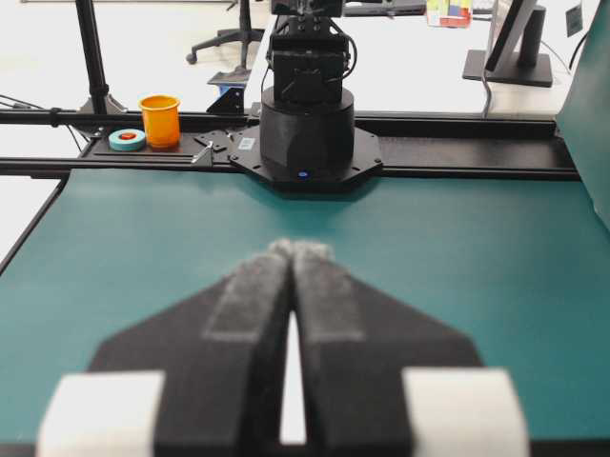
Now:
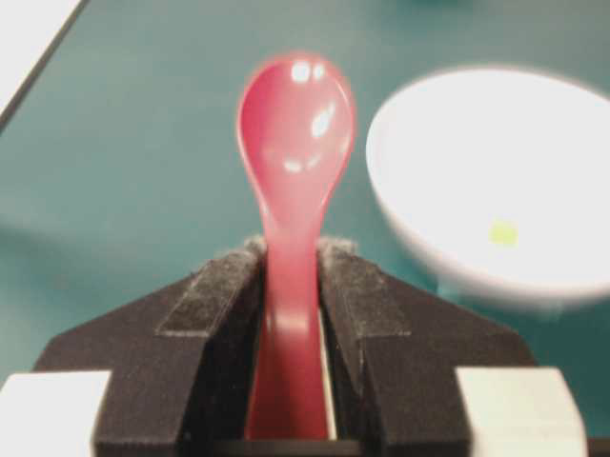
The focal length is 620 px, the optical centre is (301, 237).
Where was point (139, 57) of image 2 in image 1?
[59, 280]
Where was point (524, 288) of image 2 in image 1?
out of view
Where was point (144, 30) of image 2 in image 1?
[66, 256]
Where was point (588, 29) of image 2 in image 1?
[424, 237]
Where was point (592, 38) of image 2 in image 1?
[426, 245]
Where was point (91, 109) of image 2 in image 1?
[14, 329]
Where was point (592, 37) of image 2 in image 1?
[426, 244]
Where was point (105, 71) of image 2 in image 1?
[30, 295]
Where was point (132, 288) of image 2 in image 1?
out of view
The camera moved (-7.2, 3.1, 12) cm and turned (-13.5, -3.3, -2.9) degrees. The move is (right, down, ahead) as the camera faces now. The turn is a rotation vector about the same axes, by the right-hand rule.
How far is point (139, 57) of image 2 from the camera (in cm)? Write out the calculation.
Same point in image 1: (59, 280)
Lens distortion: small
With the camera's turn undone = (59, 280) rotated by (13.5, 3.3, 2.9) degrees = (98, 122)
Shift in y = 122 - 57 = 65 px
Pixels from centre = 122 - 237 = -115 px
Depth = (focal length × move down - pixels from centre × move ahead) / shift = (620 × 3.1 - (-115) × 12) / 65 = (1922 - (-1380)) / 65 = 3302 / 65 = 50.8 cm
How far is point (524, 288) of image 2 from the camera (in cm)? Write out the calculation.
Same point in image 1: out of view, so can't triangulate
Estimated depth ≈ 26.1 cm
